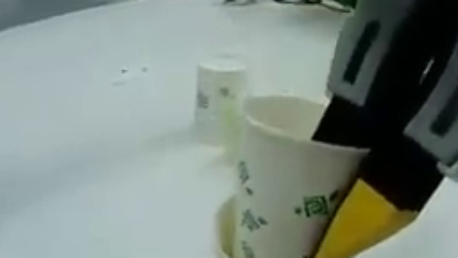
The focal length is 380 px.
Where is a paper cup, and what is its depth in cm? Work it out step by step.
Position in the image: (292, 181)
Edges: (236, 181), (342, 196)
Size in pixels = √((342 - 236)² + (196 - 181)²) = 107 px
Physical size ≈ 4.6 cm
Depth = focal length × physical size / size in pixels = 380 × 4.6 / 107 = 16.3 cm
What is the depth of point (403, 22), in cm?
13.6
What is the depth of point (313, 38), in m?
0.780
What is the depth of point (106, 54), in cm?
66.1
